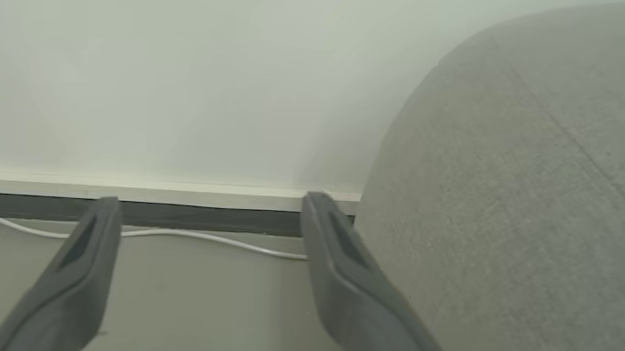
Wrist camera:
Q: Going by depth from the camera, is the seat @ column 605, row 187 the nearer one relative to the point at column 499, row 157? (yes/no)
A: Yes.
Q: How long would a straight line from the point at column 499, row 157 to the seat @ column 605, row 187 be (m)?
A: 0.042 m.
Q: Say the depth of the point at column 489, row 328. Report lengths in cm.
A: 17.7 cm.
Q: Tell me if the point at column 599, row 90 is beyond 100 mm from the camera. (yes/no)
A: Yes.
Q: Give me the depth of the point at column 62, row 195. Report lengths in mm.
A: 514 mm.
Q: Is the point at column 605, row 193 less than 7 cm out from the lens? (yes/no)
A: No.
